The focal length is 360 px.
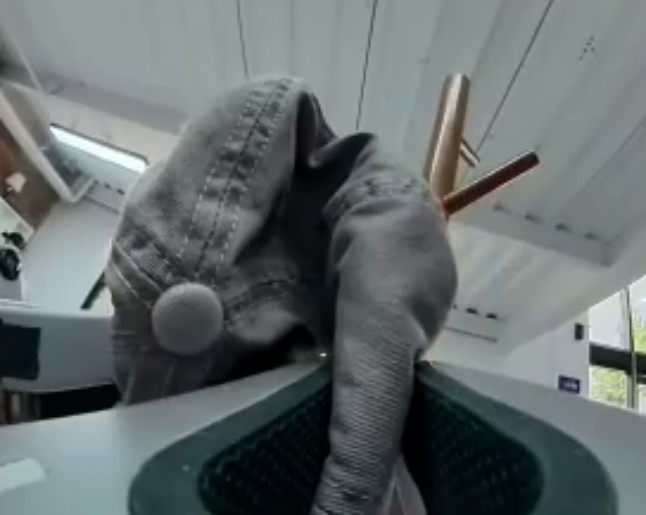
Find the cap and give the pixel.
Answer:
(279, 229)

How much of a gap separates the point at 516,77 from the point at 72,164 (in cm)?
501.9

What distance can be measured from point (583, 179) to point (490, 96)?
0.815 m

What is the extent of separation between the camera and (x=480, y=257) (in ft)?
9.213

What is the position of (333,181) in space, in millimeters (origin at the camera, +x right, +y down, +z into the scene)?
(3, -26, 121)

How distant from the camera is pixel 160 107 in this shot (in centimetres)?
259.4

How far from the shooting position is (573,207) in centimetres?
193.6

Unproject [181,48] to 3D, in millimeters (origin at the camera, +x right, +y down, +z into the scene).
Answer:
(-937, -1279, 1984)

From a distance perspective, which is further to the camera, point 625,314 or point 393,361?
point 625,314

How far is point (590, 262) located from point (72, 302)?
17.432 ft

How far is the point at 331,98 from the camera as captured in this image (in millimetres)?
1932

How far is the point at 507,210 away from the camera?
217.6cm

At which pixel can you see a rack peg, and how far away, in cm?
[452,148], 29.4 cm

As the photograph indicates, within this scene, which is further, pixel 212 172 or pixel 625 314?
pixel 625 314

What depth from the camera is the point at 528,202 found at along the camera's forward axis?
2.054m

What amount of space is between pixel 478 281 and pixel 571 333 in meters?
1.861

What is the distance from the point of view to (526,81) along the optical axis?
1371 millimetres

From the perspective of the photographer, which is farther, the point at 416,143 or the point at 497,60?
the point at 416,143

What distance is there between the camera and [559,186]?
1836 millimetres
